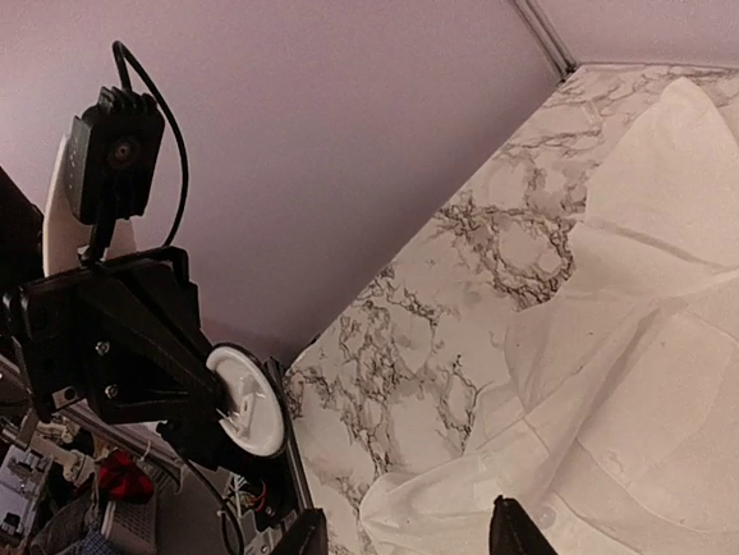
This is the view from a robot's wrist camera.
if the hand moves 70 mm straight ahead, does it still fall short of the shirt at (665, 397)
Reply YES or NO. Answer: YES
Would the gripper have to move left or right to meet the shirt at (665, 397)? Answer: right
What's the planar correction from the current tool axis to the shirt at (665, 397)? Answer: right: 151 mm, then down: 54 mm
